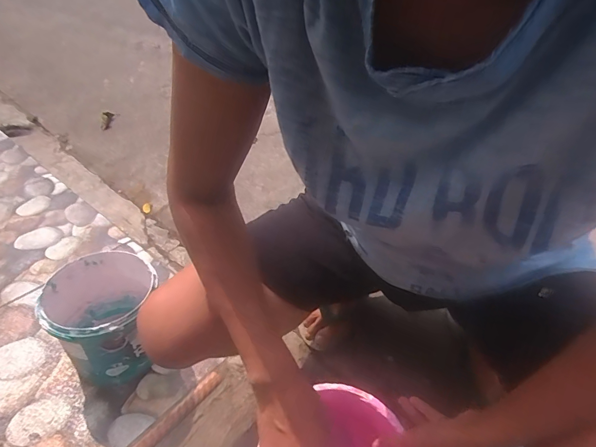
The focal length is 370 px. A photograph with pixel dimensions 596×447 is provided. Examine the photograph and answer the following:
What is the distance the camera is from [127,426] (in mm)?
576

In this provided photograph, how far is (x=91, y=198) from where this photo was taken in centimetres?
101.8

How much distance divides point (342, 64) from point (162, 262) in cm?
73.5

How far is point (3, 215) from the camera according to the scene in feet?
3.034

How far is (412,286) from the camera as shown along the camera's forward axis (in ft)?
1.474

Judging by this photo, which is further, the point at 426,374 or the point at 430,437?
the point at 426,374

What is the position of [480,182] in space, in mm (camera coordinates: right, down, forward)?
(106, -24, 218)

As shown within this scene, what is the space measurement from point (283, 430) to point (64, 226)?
808mm

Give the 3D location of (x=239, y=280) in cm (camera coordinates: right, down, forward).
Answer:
(-6.0, 5.9, 38.7)

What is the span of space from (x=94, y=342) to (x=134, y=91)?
117.4 centimetres

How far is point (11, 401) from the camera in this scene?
1.933 ft

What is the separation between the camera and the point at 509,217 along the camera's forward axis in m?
0.243

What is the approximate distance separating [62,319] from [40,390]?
0.114 meters

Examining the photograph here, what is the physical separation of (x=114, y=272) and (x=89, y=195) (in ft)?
1.514

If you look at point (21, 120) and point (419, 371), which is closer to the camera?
point (419, 371)

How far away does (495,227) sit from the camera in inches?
9.98

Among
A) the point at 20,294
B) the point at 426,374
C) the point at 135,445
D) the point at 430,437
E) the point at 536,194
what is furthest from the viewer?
the point at 20,294

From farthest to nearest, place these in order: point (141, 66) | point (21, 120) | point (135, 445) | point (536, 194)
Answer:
point (141, 66), point (21, 120), point (135, 445), point (536, 194)

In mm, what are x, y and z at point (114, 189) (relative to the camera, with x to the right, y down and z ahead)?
(-521, -96, 1065)

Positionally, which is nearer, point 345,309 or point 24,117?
point 345,309

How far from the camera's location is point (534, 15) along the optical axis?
15.4 centimetres

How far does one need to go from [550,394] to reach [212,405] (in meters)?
0.496

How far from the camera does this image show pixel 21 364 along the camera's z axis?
638 mm
